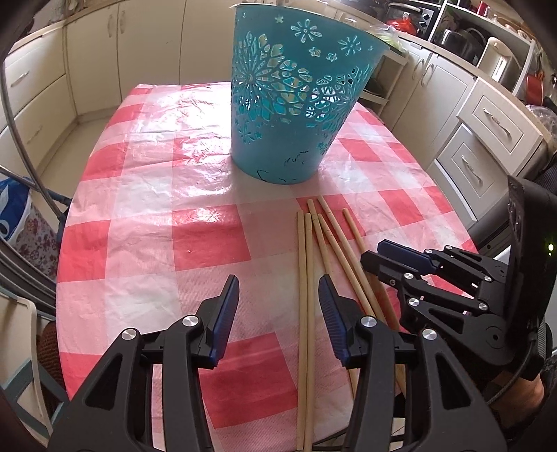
pixel column 289, row 276 / pixel column 219, row 336 distance (cm): 9
pixel column 180, row 116 / pixel column 112, row 204 distance (cm): 16
pixel column 304, row 122 / pixel column 174, row 186 distance (cm): 13
distance from camera to pixel column 289, row 276 (cm): 16
depth reading for pixel column 304, row 122 (cm): 15
depth reading for pixel column 217, row 48 (cm): 77
pixel column 112, row 204 z distance from camera (cm): 15
pixel column 219, row 336 range from camera (cm): 8
